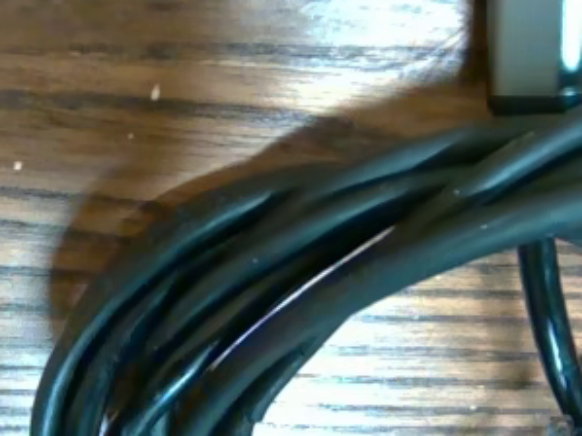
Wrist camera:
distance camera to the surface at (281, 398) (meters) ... 0.099
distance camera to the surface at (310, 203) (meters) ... 0.076
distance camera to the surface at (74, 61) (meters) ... 0.072
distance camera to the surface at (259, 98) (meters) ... 0.079
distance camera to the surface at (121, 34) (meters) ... 0.072
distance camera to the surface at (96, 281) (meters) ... 0.081
